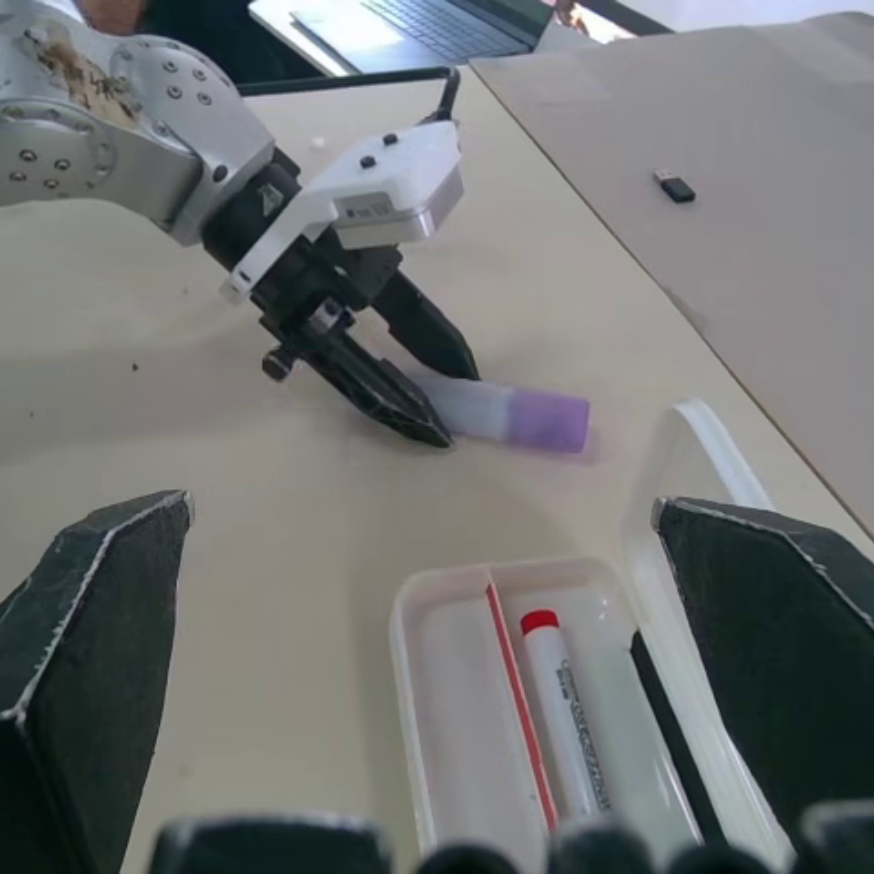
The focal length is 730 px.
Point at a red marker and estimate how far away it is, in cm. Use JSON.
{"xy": [565, 716], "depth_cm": 24.2}
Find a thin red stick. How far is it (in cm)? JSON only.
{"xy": [518, 698], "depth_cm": 24.6}
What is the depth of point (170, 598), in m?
0.093
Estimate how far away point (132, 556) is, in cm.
8.0
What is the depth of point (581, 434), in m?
0.314
